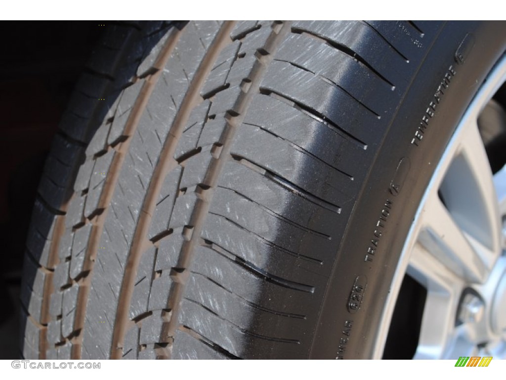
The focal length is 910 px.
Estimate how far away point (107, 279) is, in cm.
62.7
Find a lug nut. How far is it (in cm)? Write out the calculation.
Location: (471, 309)
Endpoints: (466, 322), (475, 295)
Size in pixels = sqrt((475 - 466)^2 + (322 - 295)^2) = 28 px
True size ≈ 2.3 cm
Distance from the camera = focal length * true size / size in pixels = 910 * 2.3 / 28 = 74.8 cm
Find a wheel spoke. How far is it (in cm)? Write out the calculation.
Location: (472, 195)
Endpoints: (462, 129), (483, 278)
Size in pixels = sqrt((483 - 462)^2 + (278 - 129)^2) = 150 px
True size ≈ 11.4 cm
Distance from the camera = focal length * true size / size in pixels = 910 * 11.4 / 150 = 69.2 cm
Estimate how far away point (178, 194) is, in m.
0.594
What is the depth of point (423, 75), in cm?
58.4
